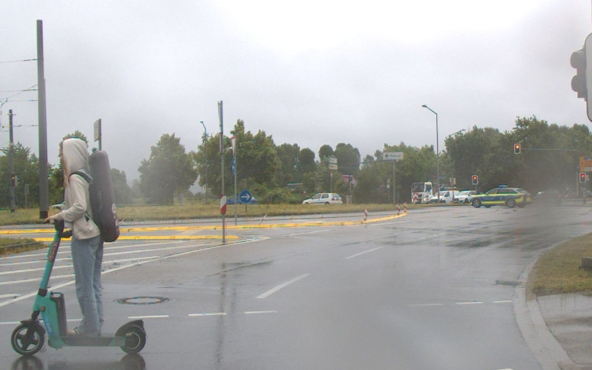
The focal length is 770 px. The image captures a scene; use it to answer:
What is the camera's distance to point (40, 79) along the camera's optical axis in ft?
117

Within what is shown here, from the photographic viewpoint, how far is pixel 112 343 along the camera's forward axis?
714 cm

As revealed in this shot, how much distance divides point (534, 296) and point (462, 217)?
22.4m

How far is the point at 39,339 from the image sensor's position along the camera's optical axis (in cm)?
708

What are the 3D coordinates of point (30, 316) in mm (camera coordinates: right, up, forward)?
(-2367, -1121, 7050)

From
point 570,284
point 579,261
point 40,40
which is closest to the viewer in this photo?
point 570,284

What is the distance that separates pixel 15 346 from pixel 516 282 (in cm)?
833

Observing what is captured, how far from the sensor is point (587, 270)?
12.6 metres

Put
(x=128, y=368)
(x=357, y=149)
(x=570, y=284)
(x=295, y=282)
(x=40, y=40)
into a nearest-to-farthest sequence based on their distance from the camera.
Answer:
1. (x=128, y=368)
2. (x=570, y=284)
3. (x=295, y=282)
4. (x=40, y=40)
5. (x=357, y=149)

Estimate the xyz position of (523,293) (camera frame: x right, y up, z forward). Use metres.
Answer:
(3.29, -1.49, 10.90)

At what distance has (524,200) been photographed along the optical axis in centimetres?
5548

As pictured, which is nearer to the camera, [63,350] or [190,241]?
[63,350]

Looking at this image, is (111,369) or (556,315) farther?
(556,315)

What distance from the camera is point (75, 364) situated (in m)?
7.09

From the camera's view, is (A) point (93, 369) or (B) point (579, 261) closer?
(A) point (93, 369)

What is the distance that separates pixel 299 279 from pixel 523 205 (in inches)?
1827

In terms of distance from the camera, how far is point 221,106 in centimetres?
2146

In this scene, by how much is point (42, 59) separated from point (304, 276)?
2634 centimetres

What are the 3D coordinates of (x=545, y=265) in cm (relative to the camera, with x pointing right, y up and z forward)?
(444, -137, 1342)

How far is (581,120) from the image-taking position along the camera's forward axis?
8.82 m

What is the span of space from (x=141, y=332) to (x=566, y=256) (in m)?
10.3

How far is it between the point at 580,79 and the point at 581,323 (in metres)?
2.72

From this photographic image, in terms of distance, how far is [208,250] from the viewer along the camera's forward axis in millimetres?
18532
